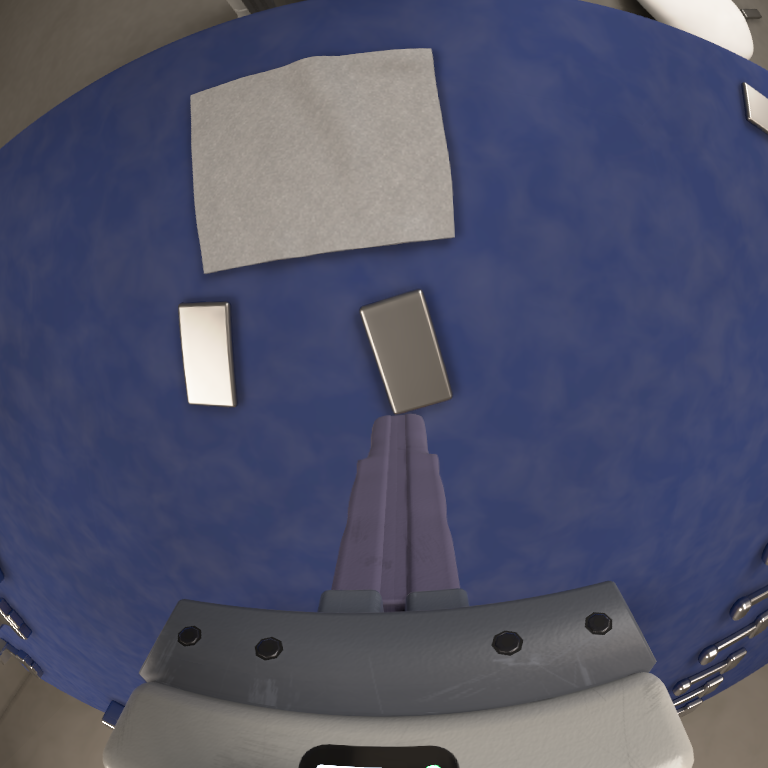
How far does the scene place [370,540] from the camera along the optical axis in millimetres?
88

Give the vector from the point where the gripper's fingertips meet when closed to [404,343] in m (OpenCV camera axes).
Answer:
(0.008, -0.051, 0.115)

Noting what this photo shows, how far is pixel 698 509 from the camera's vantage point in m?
0.33

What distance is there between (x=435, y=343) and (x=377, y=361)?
45 millimetres

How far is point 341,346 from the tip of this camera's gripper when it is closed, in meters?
0.14

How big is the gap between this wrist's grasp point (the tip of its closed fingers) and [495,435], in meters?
0.17

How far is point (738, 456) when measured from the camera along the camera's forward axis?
1.021ft

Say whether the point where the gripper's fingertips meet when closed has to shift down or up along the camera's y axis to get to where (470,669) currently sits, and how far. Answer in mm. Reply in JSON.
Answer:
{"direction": "down", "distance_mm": 19}

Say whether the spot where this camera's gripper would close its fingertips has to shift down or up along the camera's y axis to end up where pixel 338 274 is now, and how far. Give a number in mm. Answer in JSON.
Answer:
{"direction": "up", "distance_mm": 102}

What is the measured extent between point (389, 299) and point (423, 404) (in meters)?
0.09

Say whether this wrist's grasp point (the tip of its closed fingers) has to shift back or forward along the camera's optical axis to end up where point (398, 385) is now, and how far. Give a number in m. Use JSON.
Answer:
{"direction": "forward", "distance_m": 0.125}

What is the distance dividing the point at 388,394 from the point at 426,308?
0.236 feet

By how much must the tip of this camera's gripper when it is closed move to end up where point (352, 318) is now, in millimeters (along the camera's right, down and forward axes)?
(-31, -71, 119)

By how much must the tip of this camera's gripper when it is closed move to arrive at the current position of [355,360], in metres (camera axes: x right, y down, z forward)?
(-0.029, -0.039, 0.129)

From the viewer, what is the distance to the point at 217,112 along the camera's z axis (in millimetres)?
231

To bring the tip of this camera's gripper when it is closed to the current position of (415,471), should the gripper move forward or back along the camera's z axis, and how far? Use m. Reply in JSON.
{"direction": "back", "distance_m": 0.050}

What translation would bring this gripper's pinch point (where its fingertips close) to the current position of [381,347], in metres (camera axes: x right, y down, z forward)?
(-0.009, -0.048, 0.117)

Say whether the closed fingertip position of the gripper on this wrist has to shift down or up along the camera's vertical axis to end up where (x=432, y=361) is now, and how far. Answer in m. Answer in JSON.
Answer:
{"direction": "up", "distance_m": 0.038}

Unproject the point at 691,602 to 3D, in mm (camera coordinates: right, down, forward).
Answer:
(483, 343, 393)

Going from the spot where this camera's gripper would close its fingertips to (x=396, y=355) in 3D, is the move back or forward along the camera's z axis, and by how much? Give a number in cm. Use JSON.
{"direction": "forward", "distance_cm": 11.8}
